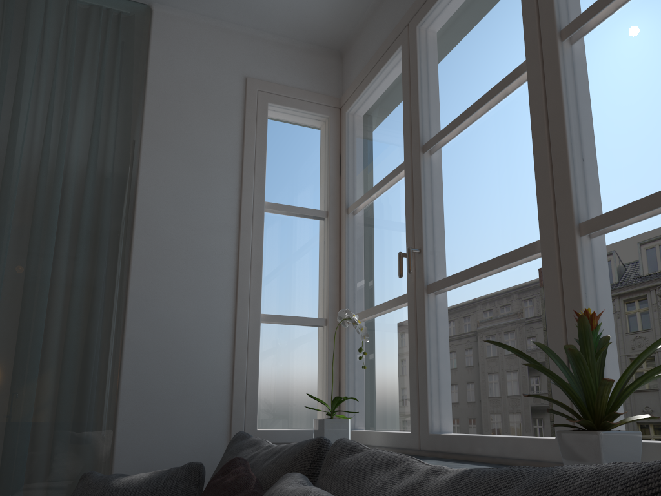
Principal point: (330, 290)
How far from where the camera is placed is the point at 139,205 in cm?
243

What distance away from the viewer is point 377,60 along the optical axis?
2523 millimetres

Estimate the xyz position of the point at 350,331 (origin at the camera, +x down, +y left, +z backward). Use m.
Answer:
(1.43, -0.72, -20.14)

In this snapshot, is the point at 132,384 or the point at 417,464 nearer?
the point at 417,464

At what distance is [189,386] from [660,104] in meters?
25.5

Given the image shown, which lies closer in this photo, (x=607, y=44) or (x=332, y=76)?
(x=332, y=76)

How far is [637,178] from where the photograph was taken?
23.5 m

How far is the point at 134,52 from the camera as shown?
2562 mm

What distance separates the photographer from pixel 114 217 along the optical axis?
238 centimetres

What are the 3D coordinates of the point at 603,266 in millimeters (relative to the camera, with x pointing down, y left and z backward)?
(-1380, -15376, -32106)

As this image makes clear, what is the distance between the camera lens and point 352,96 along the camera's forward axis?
109 inches

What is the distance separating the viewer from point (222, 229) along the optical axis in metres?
2.55

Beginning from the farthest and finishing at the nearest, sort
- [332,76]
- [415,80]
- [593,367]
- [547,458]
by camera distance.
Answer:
[332,76] → [415,80] → [547,458] → [593,367]

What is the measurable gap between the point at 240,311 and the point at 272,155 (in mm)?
28455

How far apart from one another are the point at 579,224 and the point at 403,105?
1101 millimetres

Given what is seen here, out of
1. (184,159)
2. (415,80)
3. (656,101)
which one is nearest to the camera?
(415,80)

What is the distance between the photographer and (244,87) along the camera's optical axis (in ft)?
8.98

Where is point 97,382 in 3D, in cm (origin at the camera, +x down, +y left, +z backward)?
(36, 91, -223)

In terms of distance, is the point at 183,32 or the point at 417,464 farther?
the point at 183,32

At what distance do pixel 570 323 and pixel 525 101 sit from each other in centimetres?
2616

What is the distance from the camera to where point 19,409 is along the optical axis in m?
2.11

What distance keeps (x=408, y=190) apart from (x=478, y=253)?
25.6 metres

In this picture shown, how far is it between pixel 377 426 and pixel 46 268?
1025 inches
